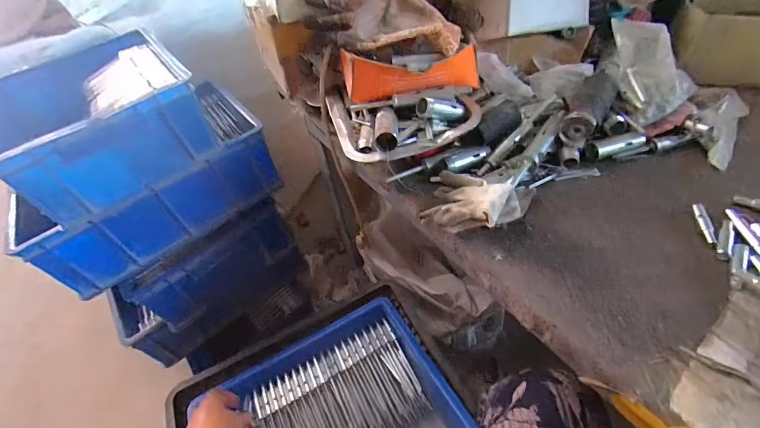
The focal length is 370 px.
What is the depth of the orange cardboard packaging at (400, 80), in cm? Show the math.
Endpoints: (343, 76), (478, 72)
True size ≈ 18.1 cm
Size in the image = √((478 − 343)² + (76 − 72)²) = 135 px
Depth = focal length × true size ÷ size in the image = 370 × 18.1 ÷ 135 = 49.6 cm
